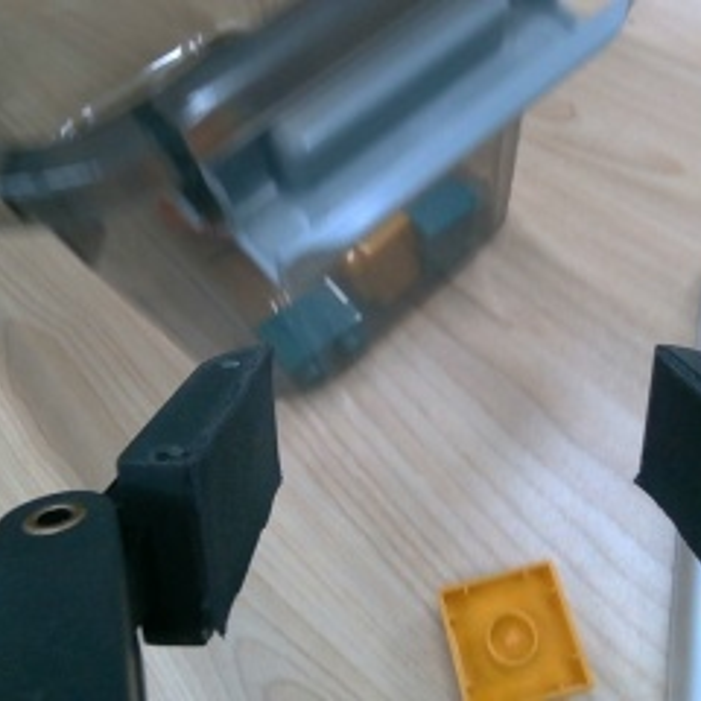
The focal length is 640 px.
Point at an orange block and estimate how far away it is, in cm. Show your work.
Pixel: (518, 649)
Edges: (455, 653), (571, 624)
Size in pixels = √((571 − 455)² + (653 − 624)²) = 120 px
Physical size ≈ 3.1 cm
Distance from the camera = focal length × physical size / size in pixels = 640 × 3.1 / 120 = 16.5 cm
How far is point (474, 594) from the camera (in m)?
0.17
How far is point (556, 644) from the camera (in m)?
0.16
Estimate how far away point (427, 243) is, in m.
0.20
